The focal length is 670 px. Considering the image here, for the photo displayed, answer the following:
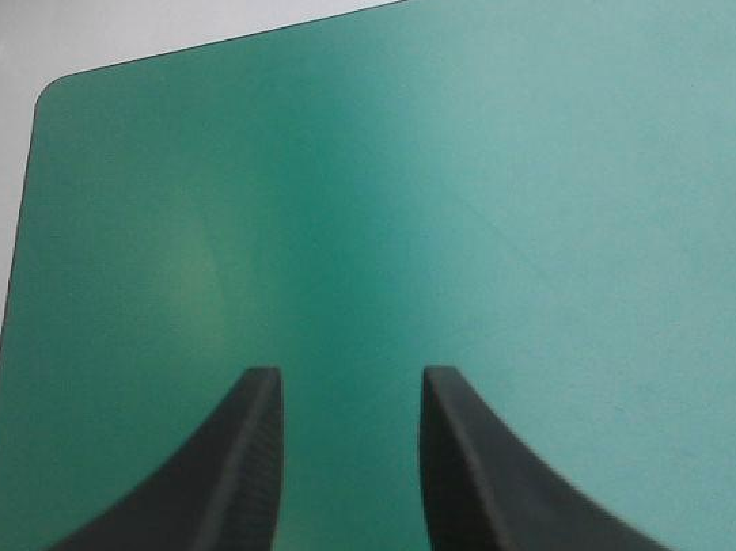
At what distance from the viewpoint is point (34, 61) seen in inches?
75.26

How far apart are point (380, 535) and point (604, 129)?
33.8 centimetres

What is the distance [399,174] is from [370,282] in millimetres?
97

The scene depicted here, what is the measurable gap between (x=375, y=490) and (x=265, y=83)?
367 millimetres

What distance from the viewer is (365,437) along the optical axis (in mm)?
459

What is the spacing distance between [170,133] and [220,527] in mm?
575

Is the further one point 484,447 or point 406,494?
point 406,494

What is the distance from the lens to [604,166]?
509 millimetres

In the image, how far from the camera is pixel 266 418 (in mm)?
101

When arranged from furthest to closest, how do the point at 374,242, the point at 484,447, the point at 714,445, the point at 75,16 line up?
1. the point at 75,16
2. the point at 374,242
3. the point at 714,445
4. the point at 484,447

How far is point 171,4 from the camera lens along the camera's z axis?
1906 mm

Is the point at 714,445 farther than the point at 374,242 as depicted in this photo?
No

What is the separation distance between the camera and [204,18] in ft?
6.091

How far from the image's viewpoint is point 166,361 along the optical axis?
1.670 ft

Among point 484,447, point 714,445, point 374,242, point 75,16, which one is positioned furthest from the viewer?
point 75,16

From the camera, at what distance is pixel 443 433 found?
0.099m

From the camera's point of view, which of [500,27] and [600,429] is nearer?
[600,429]

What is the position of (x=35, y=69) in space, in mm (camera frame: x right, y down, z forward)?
(-957, -594, 1897)

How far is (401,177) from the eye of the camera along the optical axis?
0.538 metres

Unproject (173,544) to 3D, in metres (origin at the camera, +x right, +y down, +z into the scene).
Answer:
(-0.019, 0.026, 0.067)

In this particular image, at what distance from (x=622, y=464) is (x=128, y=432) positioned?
13.17 inches

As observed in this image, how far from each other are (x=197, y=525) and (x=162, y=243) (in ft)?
1.671

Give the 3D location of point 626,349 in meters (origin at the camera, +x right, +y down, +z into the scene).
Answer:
(0.168, 0.048, 0.449)
